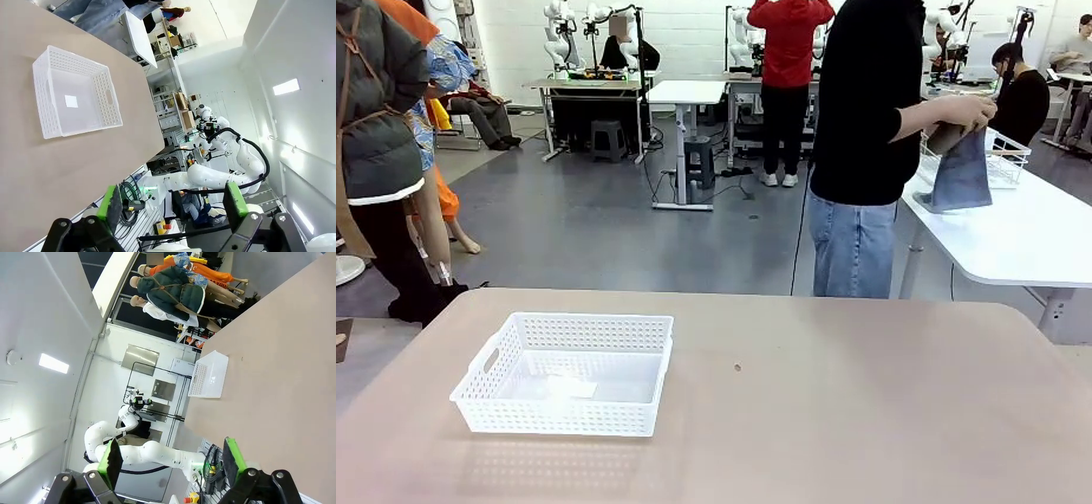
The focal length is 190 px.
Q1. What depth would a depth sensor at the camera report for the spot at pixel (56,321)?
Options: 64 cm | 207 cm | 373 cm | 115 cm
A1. 207 cm

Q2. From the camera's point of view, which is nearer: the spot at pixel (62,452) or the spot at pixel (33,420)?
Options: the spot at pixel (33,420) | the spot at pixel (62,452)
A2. the spot at pixel (33,420)

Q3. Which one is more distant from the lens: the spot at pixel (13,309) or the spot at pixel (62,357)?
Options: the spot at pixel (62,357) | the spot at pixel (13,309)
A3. the spot at pixel (62,357)

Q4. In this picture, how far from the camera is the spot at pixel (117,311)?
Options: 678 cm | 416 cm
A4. 416 cm

